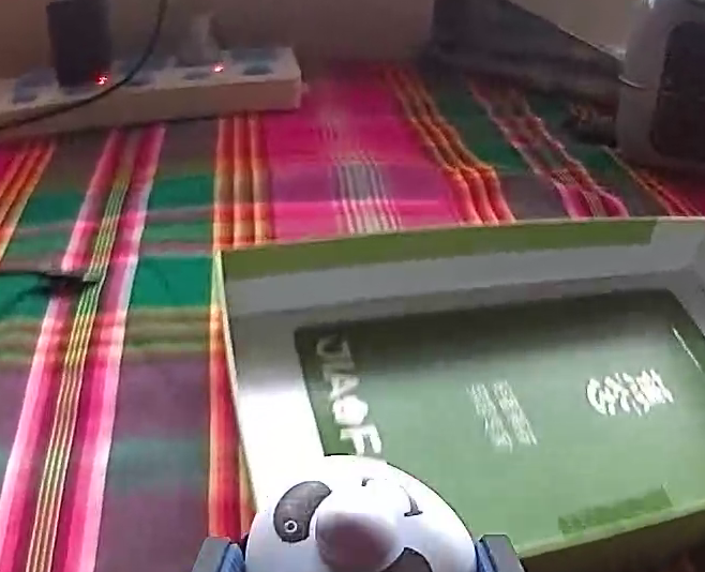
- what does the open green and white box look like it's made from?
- it looks like it's made of cardboard.
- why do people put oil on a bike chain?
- it cuts down friction and helps stop the chain from rusting.
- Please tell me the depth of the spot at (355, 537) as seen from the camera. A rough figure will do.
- Looks like 98 millimetres.
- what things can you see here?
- a power strip, a cable, an open box, a panda-faced object and a grey object at the top right
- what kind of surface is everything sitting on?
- a colourful plaid cloth
